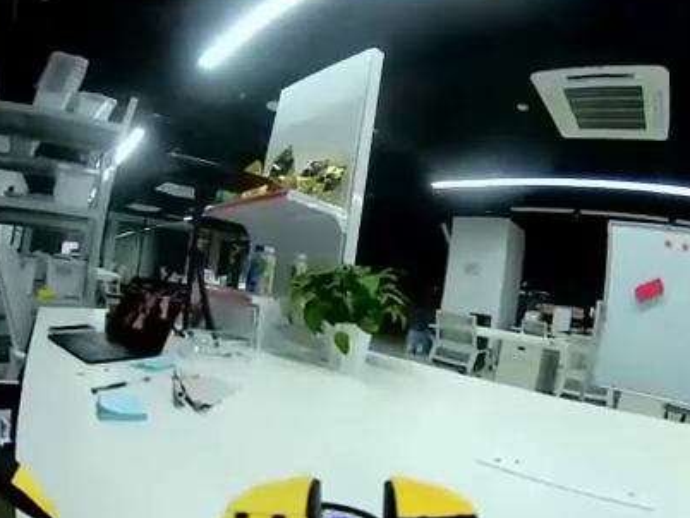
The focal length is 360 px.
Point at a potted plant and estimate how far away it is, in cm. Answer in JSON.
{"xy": [344, 304], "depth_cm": 100.0}
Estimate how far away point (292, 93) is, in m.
1.74
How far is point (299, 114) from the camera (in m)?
1.67
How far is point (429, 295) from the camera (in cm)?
610.1
